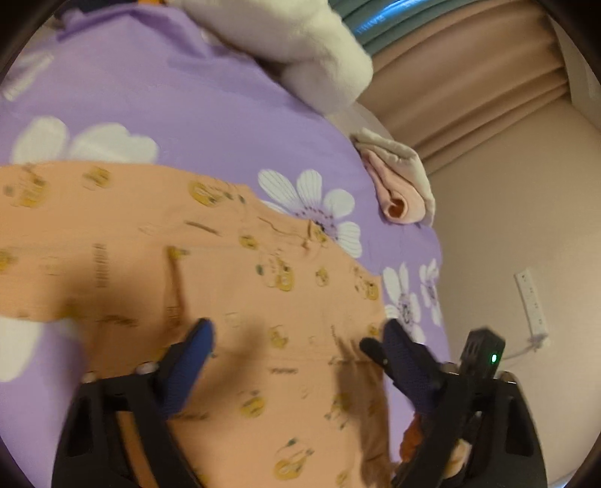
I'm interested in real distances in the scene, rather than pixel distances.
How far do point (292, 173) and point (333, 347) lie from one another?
26.4 centimetres

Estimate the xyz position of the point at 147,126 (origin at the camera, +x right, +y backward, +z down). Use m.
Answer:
(-0.171, -0.189, -0.148)

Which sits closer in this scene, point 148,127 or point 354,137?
point 148,127

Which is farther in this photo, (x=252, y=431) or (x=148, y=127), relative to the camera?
(x=148, y=127)

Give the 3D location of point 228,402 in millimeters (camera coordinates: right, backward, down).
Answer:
(-54, -146, 110)

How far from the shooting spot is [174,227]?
0.176 m

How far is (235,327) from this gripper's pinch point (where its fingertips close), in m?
0.078

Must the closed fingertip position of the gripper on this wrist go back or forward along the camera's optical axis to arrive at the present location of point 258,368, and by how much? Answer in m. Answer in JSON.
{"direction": "forward", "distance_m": 0.049}

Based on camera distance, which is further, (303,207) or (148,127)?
(303,207)

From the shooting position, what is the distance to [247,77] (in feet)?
0.926

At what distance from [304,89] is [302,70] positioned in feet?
0.120

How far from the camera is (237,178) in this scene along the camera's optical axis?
0.879ft

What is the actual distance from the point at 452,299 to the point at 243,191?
1.187 m

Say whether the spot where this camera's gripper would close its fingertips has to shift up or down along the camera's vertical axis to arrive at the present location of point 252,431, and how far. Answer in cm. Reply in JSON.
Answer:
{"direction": "down", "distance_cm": 10.4}

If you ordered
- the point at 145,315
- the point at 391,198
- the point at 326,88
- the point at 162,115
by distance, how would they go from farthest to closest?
the point at 391,198
the point at 326,88
the point at 162,115
the point at 145,315

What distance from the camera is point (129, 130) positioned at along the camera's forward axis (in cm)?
17.1

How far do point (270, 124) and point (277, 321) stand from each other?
300 millimetres

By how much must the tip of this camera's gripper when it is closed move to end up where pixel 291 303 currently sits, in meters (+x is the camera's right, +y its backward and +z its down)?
(-0.008, -0.111, 0.013)

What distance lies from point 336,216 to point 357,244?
6.7cm

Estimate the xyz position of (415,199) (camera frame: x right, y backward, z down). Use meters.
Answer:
(0.276, -0.492, -0.139)

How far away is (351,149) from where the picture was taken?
0.463 meters

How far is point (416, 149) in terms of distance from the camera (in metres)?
1.222

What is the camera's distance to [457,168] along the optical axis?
3.911ft

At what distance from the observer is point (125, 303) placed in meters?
0.122

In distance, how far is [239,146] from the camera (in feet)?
0.940

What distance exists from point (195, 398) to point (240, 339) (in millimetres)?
65

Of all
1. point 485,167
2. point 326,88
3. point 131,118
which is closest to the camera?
point 131,118
